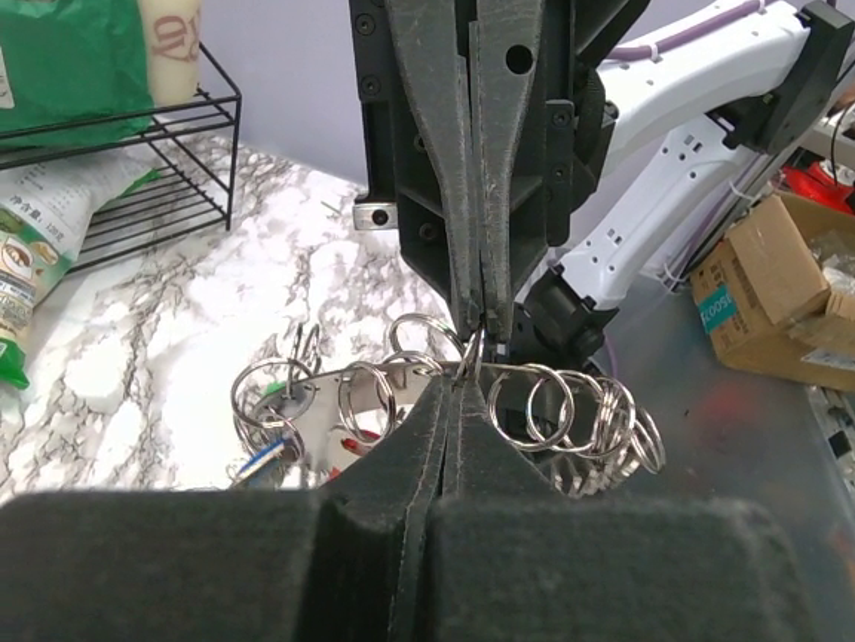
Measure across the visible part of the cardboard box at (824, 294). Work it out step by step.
Real size ≈ 25.2 cm
Edges: (806, 383), (841, 212)
Apparent size = √((841 - 806)² + (383 - 212)²) = 175 px
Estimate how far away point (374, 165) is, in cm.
21.0
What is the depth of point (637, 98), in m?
0.358
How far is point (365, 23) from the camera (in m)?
0.180
